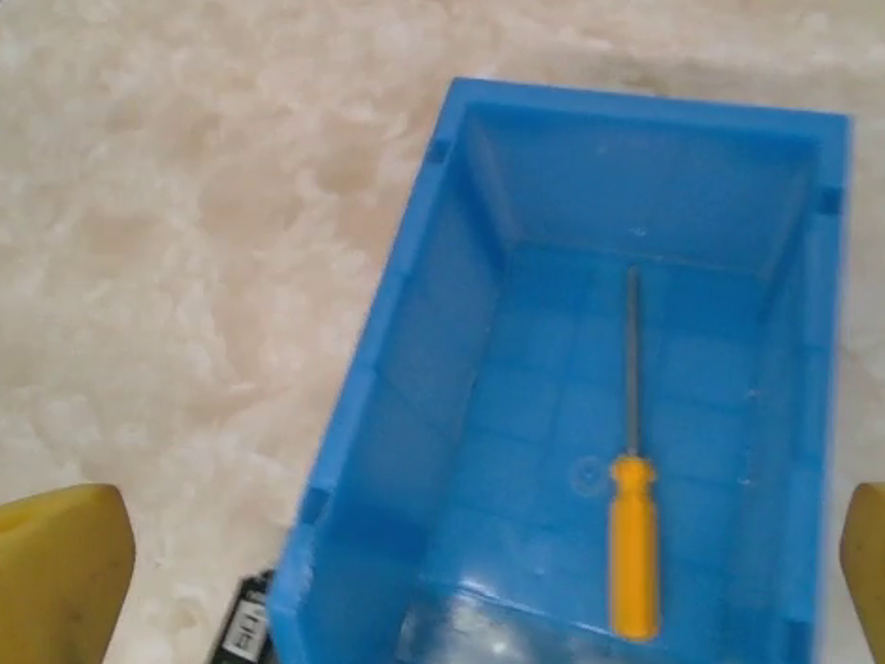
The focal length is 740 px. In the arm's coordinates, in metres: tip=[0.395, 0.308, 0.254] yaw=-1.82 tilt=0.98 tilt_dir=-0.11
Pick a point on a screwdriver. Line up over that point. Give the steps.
Screwdriver: at (631, 512)
Spot straight below the gripper: (608, 619)
Gap right in the image ≈ 0.014 m
Gap up in the image ≈ 0.039 m
Image right, in the arm's axes = (cos(yaw), sin(yaw)) = (cos(-1.82), sin(-1.82)) = (-0.247, -0.969)
Image up, in the arm's axes = (-sin(yaw), cos(yaw)) = (0.969, -0.247)
Move = gap right · image right + gap up · image up = 0.014 · (-0.247, -0.969) + 0.039 · (0.969, -0.247) = (0.034, -0.023) m
Target = tip + move = (0.395, 0.308) + (0.034, -0.023) = (0.429, 0.285) m
Distance to move = √(0.034² + (-0.023)²) = 0.041 m
Lined up already (within 0.02 m)? 0.041 ≥ 0.02, so no
